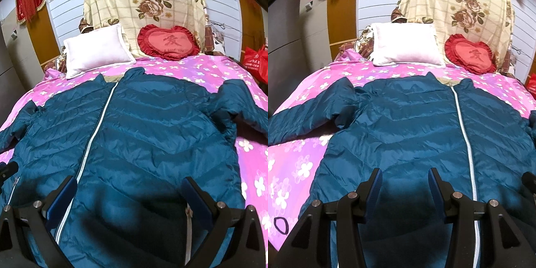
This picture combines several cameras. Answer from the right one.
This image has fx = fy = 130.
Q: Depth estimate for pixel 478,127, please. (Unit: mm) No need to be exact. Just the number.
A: 263
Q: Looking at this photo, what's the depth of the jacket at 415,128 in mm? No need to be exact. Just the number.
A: 247
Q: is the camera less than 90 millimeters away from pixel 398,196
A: Nope
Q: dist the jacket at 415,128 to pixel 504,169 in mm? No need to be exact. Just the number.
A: 195
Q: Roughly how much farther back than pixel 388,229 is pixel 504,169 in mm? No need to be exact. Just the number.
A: 49
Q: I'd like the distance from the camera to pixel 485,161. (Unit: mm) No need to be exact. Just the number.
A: 192
